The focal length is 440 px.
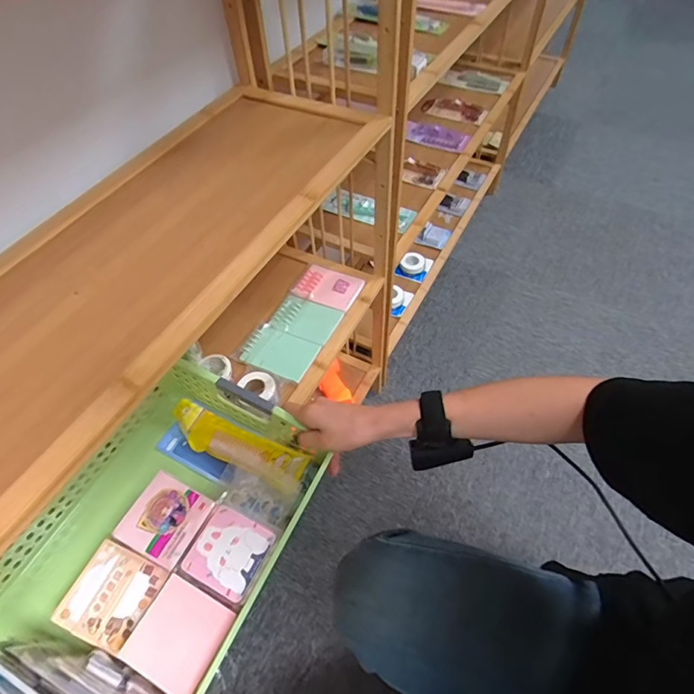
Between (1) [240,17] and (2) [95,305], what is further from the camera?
(1) [240,17]

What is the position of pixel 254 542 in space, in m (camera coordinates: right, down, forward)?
(-0.096, 0.204, 0.455)

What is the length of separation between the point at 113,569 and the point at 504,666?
40.3 centimetres

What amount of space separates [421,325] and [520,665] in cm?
88.7

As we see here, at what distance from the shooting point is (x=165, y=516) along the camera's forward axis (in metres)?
0.469

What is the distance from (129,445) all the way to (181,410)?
0.246ft

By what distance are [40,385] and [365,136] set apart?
0.405m

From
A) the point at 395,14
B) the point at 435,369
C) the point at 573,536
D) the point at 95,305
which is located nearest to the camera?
the point at 95,305

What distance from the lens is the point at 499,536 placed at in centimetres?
88.3

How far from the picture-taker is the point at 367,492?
0.943 metres

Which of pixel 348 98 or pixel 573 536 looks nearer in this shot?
pixel 348 98

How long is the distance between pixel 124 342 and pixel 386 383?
2.712ft

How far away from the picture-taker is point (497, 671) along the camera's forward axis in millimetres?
421

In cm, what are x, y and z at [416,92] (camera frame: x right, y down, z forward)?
(10.0, -37.0, 63.3)

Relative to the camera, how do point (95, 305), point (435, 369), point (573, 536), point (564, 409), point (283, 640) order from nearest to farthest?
point (95, 305), point (564, 409), point (283, 640), point (573, 536), point (435, 369)

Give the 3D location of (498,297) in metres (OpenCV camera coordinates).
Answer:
(0.448, -0.146, 1.283)

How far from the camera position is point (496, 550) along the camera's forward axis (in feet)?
2.839

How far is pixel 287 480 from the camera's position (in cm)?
50.2

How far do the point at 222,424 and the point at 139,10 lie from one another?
0.499 metres

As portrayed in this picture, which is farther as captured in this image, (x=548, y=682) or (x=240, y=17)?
(x=240, y=17)

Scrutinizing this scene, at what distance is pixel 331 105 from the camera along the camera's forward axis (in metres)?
0.553

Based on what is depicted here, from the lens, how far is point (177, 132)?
20.76 inches

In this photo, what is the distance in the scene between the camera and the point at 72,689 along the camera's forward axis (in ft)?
1.175
